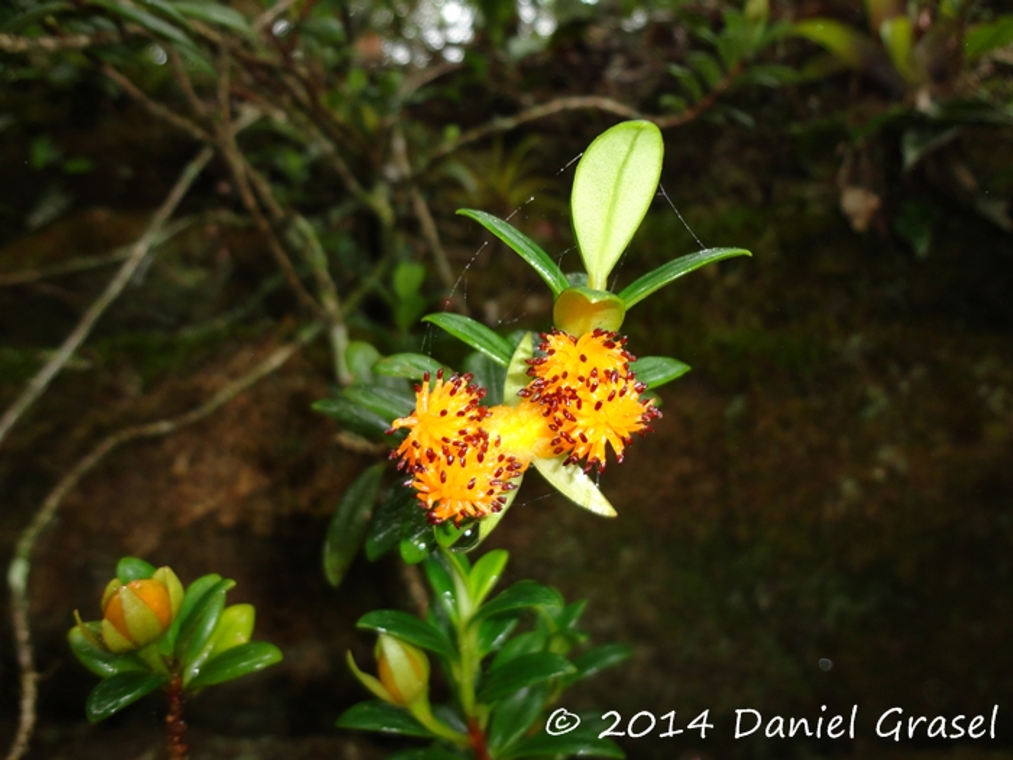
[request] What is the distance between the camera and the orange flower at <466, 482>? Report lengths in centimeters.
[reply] I'd say 11.7cm.
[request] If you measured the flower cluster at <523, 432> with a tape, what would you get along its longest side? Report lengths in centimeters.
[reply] Roughly 3.8cm at its longest.
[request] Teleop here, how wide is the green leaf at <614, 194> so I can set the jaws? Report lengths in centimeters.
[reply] The green leaf at <614, 194>: about 1.3cm.
